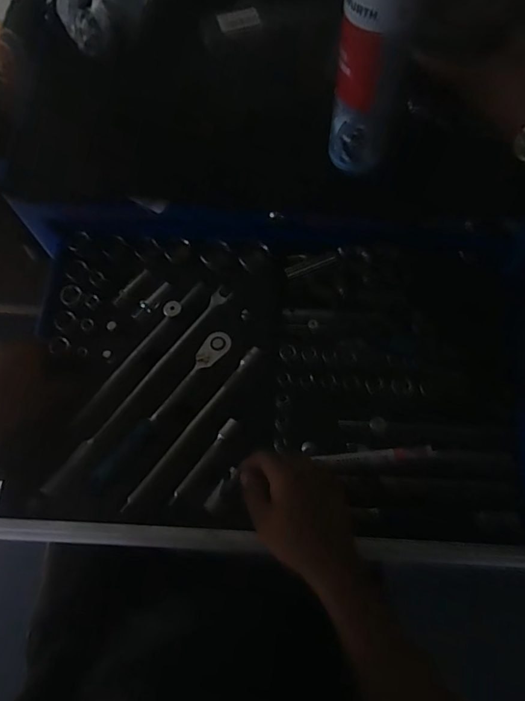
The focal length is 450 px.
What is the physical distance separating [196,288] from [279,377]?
168mm

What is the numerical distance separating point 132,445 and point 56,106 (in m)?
0.426

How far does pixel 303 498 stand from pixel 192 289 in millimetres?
310

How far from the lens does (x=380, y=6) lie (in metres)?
0.415

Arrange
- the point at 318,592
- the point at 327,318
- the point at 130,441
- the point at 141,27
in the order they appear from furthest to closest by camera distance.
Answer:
the point at 141,27
the point at 327,318
the point at 130,441
the point at 318,592

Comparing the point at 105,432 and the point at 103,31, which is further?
the point at 103,31

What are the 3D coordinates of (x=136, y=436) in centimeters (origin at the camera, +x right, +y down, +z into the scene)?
(-14.9, 10.4, 52.8)

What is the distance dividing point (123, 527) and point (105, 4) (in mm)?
639

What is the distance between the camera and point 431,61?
52.9 cm

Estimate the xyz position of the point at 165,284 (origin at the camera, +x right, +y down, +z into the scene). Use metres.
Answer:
(-0.127, -0.083, 0.611)

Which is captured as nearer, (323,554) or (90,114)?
(323,554)

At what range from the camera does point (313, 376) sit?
54.1cm

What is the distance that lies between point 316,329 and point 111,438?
0.284 meters

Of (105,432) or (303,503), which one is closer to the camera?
(303,503)

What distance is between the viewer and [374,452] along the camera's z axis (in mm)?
500

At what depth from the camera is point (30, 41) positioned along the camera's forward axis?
671mm

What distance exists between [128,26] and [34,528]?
639 mm

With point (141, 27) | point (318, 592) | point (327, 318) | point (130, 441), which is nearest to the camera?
point (318, 592)

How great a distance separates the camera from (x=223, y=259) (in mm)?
615

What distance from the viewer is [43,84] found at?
1.958 feet

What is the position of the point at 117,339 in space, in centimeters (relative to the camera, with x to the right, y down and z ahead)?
(-18.1, -1.0, 57.1)

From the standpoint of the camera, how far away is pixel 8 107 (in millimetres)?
651

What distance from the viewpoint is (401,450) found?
500 millimetres
